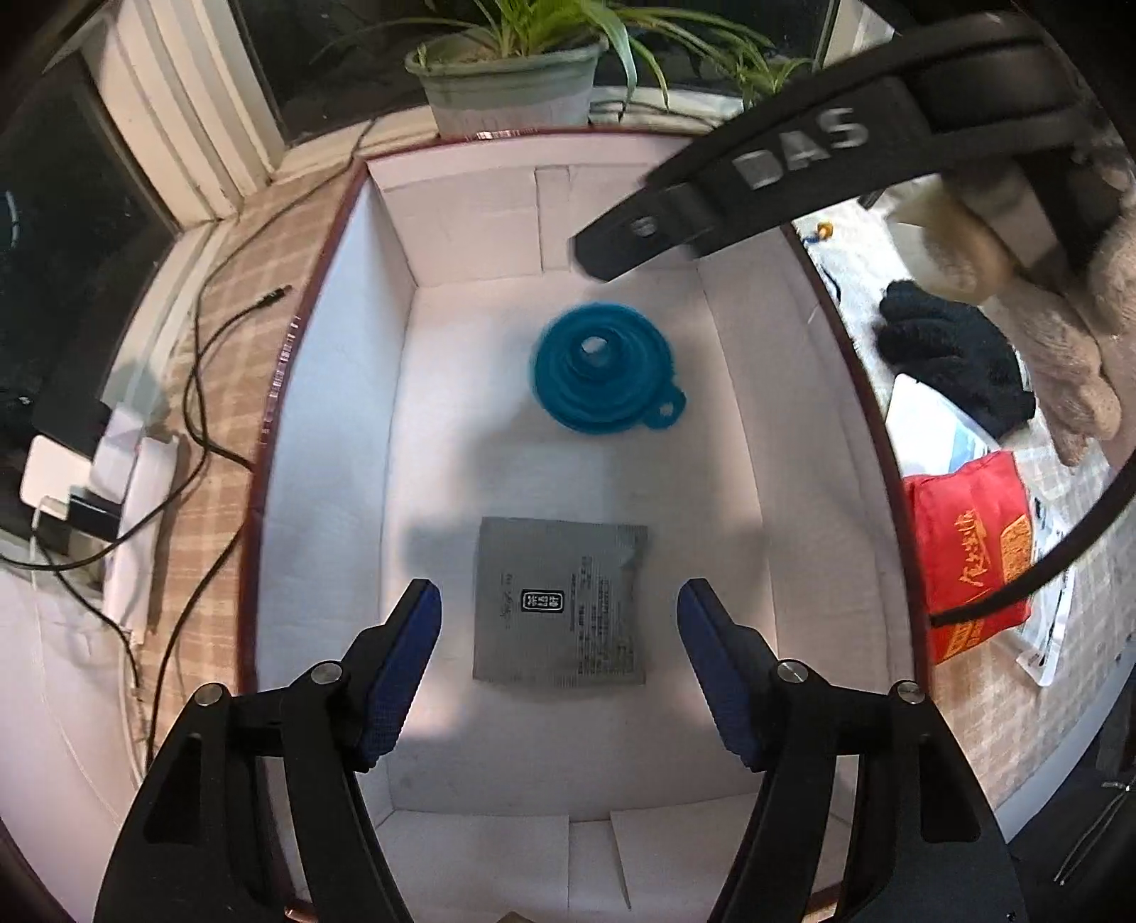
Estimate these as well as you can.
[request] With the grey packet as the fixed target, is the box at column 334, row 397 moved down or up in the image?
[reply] down
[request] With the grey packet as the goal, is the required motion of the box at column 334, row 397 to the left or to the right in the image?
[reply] right
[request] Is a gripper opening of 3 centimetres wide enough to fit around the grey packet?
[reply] nope
